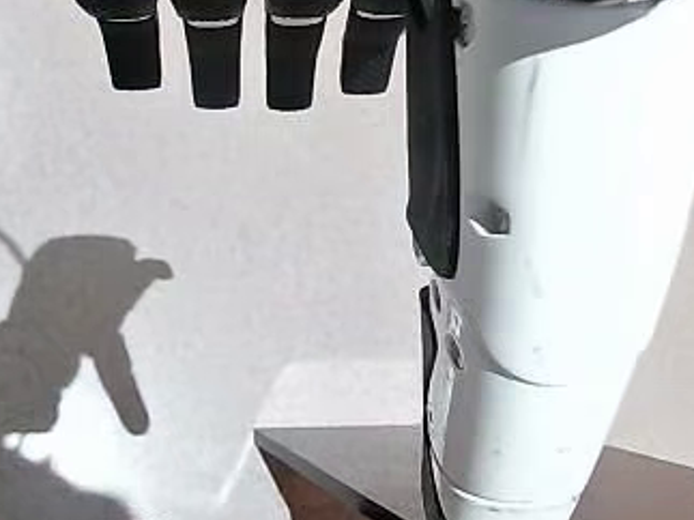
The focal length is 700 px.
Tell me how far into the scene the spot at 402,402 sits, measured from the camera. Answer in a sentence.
From the viewpoint of this photo, the spot at 402,402 is 68.0 cm away.
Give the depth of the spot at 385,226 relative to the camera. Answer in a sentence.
The depth of the spot at 385,226 is 72.0 cm.
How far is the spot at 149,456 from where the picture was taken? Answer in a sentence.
The spot at 149,456 is at a depth of 57.7 cm.
